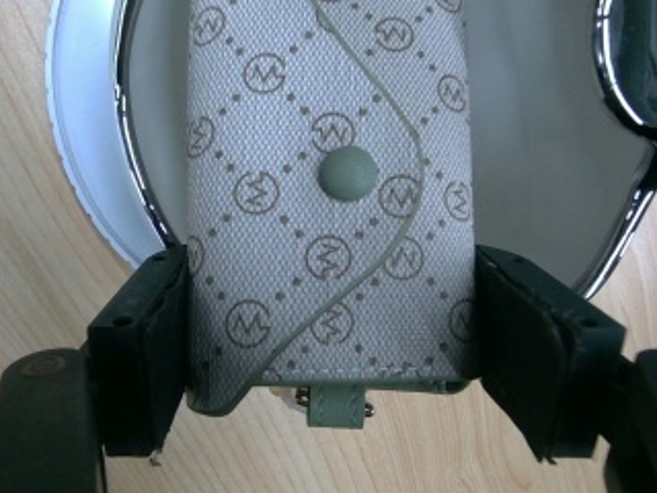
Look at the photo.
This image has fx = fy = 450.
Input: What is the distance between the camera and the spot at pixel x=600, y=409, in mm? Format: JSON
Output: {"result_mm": 70}
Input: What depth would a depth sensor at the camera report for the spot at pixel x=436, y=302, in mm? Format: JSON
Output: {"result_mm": 86}
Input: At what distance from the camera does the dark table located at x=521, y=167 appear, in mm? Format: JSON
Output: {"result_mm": null}
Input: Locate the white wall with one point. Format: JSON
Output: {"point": null}
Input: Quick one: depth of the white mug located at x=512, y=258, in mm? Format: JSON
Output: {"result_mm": null}
